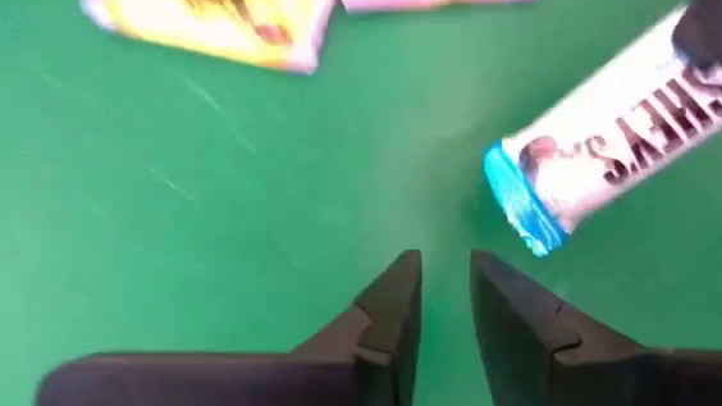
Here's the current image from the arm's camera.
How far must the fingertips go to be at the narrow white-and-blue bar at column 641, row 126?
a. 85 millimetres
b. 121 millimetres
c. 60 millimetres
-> c.
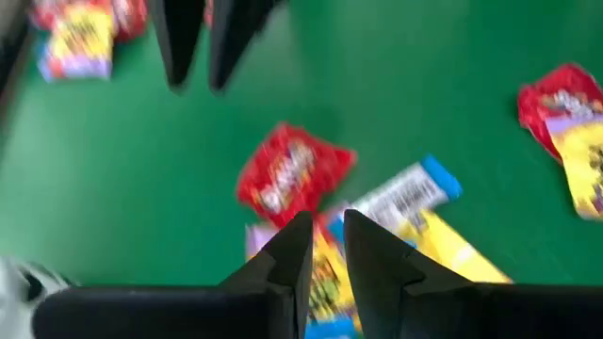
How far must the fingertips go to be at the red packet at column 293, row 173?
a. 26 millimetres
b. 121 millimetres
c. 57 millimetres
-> b.
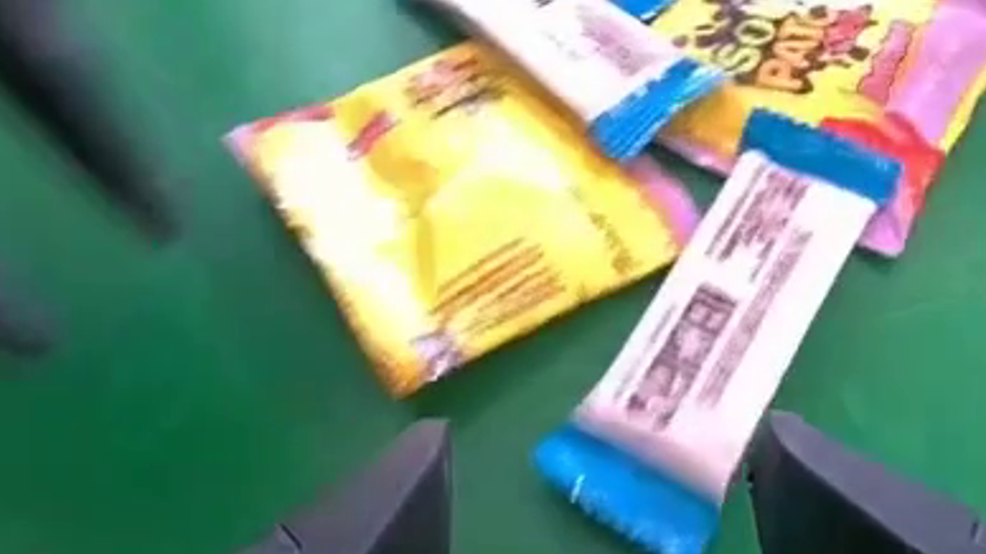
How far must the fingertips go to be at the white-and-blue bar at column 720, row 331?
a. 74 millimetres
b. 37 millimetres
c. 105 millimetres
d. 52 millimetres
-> d.
